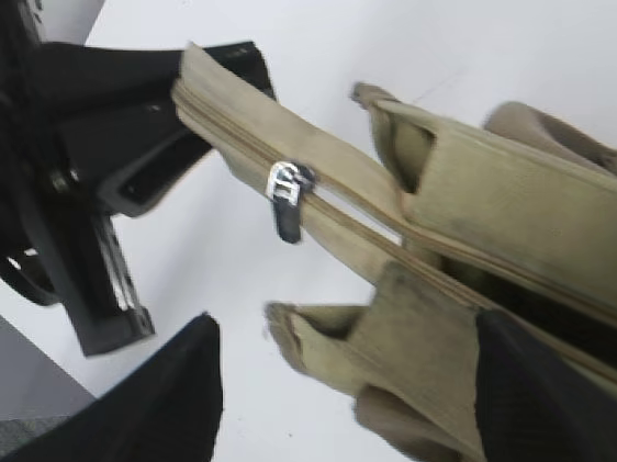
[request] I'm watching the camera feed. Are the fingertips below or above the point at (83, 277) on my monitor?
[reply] Below.
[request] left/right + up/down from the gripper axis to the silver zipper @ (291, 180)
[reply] Left by 1.6 centimeters / up by 2.2 centimeters.
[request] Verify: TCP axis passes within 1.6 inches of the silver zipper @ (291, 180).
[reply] Yes.
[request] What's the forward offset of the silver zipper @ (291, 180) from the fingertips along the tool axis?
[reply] About 5.9 centimeters.
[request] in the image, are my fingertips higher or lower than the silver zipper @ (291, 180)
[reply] Lower.
